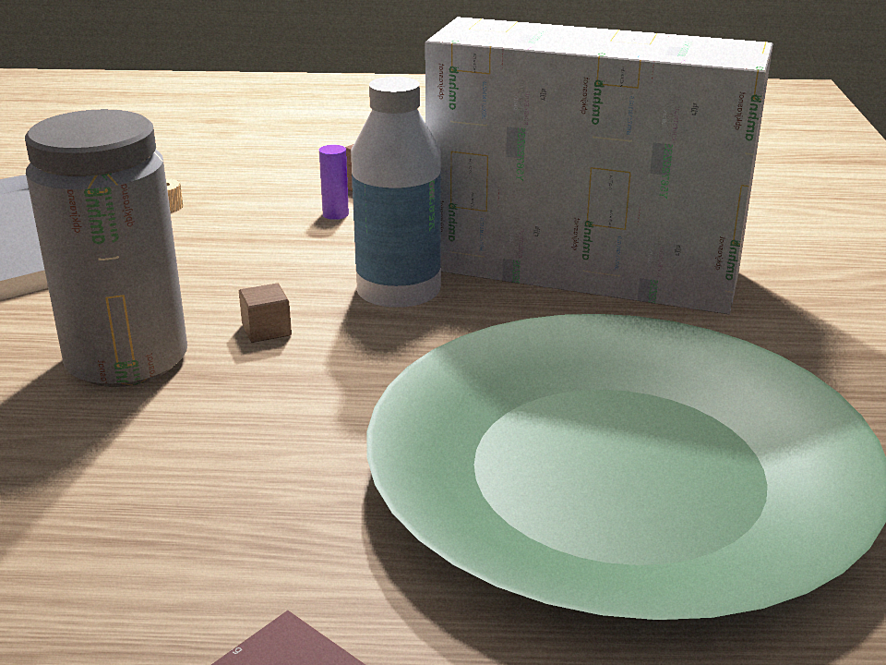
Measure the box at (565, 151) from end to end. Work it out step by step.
Actual size ≈ 19.7 cm
Edges: (431, 131), (752, 179)
Apparent size = sqrt((752 - 431)^2 + (179 - 131)^2) = 325 px
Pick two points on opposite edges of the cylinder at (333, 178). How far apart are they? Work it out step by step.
Actual size ≈ 5.4 cm
Edges: (332, 145), (336, 218)
Apparent size = sqrt((336 - 332)^2 + (218 - 145)^2) = 73 px
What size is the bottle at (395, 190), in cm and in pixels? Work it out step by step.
Actual size ≈ 14.1 cm
Edges: (395, 77), (395, 307)
Apparent size = 307 - 77 = 230 px
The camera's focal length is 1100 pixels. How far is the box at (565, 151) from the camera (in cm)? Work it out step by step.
Distance from the camera = focal length * actual size / apparent size = 1100 * 19.7 / 325 = 66.7 cm
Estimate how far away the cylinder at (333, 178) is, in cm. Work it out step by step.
Distance from the camera = focal length * actual size / apparent size = 1100 * 5.4 / 73 = 81.4 cm
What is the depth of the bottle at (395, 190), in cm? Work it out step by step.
Distance from the camera = focal length * actual size / apparent size = 1100 * 14.1 / 230 = 67.4 cm
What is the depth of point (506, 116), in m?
0.670
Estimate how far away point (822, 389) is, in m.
0.570
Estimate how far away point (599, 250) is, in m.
0.693
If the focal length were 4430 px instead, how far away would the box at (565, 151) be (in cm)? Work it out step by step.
Distance from the camera = focal length * actual size / apparent size = 4430 * 19.7 / 325 = 268.5 cm
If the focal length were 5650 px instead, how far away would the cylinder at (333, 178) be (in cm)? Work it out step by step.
Distance from the camera = focal length * actual size / apparent size = 5650 * 5.4 / 73 = 417.9 cm
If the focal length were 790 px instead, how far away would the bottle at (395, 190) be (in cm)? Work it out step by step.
Distance from the camera = focal length * actual size / apparent size = 790 * 14.1 / 230 = 48.4 cm
